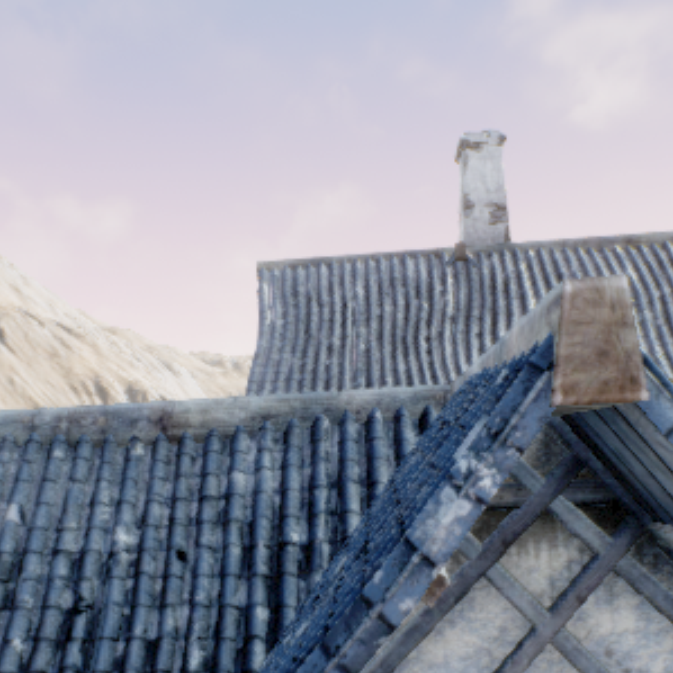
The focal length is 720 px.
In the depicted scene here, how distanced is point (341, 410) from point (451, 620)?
2.43 metres

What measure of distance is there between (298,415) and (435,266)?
10548 mm

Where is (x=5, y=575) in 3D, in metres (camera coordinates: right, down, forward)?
(-2.05, 1.47, 4.22)

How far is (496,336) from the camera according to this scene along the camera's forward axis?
13562mm

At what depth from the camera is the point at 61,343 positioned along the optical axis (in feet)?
256

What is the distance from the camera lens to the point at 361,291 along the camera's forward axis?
48.4ft

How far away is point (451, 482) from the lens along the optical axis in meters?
1.92

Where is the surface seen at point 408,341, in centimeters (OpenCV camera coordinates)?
(132, 16, 1359)

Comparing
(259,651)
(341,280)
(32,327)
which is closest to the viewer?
(259,651)

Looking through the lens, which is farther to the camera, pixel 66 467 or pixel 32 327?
pixel 32 327

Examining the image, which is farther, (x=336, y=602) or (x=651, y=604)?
(x=651, y=604)

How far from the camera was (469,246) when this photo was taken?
1536 centimetres

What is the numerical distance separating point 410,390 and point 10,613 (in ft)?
9.58

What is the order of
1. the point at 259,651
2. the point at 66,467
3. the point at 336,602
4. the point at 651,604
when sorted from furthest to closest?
1. the point at 66,467
2. the point at 259,651
3. the point at 651,604
4. the point at 336,602

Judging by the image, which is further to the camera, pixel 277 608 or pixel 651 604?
pixel 277 608

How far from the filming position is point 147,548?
428 cm

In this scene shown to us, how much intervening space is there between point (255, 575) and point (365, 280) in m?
11.2

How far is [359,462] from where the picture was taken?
15.3 ft

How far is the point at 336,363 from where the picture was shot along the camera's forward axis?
13181mm

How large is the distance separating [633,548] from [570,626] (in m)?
0.38

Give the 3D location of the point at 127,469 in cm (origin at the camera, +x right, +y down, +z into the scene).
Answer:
(-142, 91, 478)

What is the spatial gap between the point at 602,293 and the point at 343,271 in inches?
525
